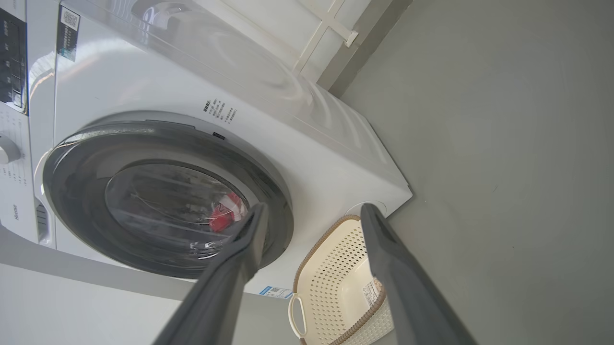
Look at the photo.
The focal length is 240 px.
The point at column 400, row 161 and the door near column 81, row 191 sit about 687mm from each other.
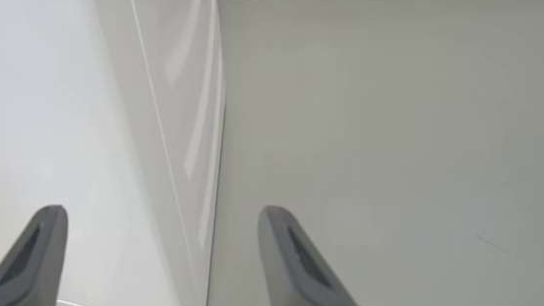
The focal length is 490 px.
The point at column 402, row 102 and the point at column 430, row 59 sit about 110mm from each other.
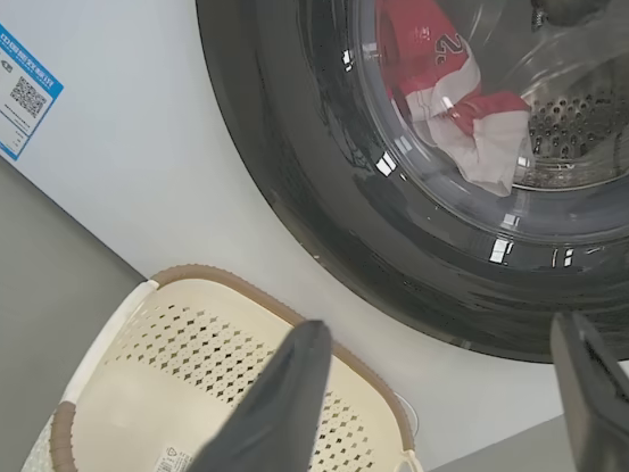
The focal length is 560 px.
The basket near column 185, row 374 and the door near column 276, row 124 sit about 272mm from each other.
